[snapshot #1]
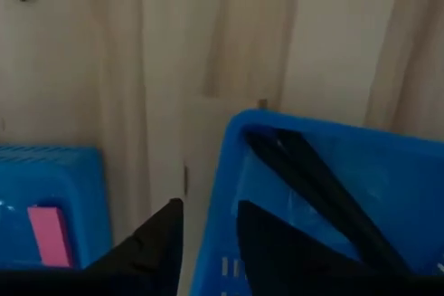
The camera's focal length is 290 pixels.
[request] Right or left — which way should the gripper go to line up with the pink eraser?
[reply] Left
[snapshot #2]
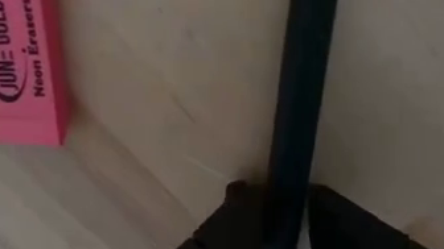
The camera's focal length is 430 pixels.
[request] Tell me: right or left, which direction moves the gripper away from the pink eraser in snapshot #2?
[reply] Right
